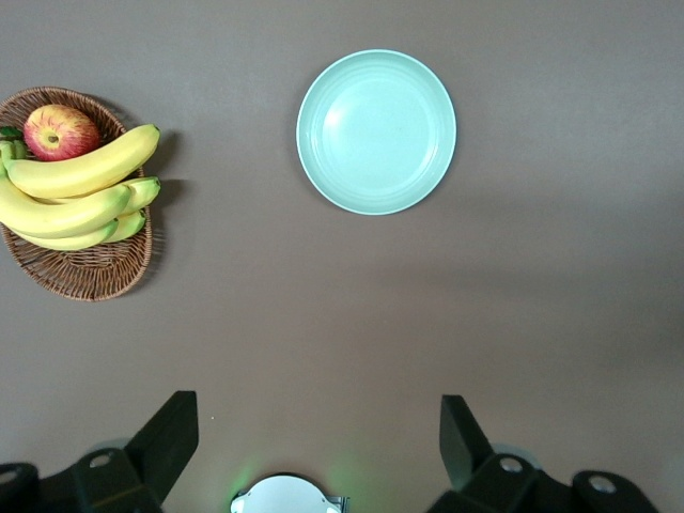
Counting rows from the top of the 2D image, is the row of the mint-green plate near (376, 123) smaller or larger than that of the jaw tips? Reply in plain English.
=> The row number is smaller for the mint-green plate near (376, 123).
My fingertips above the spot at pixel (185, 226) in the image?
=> No.
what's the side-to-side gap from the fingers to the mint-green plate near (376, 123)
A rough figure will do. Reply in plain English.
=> The side-to-side move that centers the gripper on the mint-green plate near (376, 123) is 5 cm right.
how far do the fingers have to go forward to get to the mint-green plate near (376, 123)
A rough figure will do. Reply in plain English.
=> Looking down the gripper's axis, the fingertips are behind the mint-green plate near (376, 123) by 39 cm.
